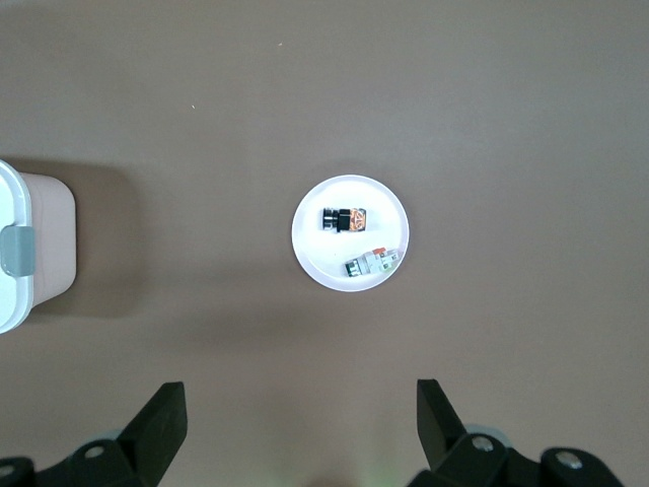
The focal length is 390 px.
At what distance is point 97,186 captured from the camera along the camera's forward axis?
0.64 metres

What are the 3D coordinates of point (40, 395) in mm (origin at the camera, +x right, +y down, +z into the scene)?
(-511, 267, 692)

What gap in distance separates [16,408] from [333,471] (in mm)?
576

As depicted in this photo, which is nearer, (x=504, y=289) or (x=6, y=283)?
(x=6, y=283)

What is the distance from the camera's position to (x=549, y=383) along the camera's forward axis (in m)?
0.66

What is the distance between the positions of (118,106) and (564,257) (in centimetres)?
76.0

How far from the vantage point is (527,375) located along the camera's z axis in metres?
0.66

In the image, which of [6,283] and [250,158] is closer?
[6,283]

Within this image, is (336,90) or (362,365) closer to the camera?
(336,90)

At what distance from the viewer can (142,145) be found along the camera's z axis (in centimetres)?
63.2

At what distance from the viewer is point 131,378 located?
68.3 centimetres

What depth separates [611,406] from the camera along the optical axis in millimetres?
658

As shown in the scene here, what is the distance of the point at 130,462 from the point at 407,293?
568mm

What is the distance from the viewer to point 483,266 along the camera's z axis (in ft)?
2.09

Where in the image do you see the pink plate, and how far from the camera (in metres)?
(314, 254), 0.639 metres

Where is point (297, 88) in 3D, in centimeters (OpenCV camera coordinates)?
(-4.6, -24.5, 61.3)

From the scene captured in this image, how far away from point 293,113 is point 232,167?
0.428 ft

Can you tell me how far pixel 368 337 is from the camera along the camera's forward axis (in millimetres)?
658
